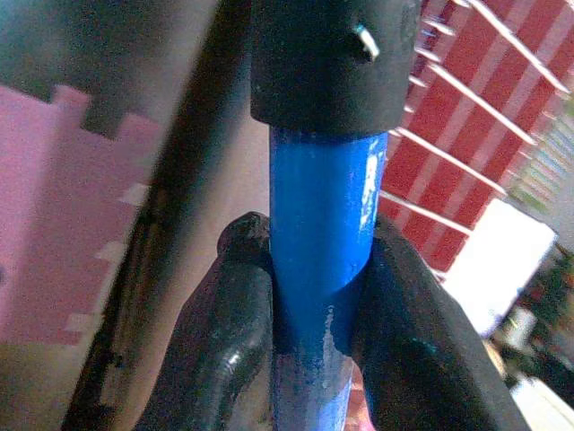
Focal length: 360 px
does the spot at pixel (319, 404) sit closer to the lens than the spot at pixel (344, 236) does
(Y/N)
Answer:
N
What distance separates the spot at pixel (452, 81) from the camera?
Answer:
25.6 cm
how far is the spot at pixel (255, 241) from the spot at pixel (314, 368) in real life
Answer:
3.1 cm
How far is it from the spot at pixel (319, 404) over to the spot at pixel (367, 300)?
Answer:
3.6 cm
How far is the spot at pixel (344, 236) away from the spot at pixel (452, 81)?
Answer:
23.9 cm
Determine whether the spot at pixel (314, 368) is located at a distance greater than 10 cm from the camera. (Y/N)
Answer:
N
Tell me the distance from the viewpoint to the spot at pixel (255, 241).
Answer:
7.5 cm
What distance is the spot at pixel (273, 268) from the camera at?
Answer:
7.2 cm
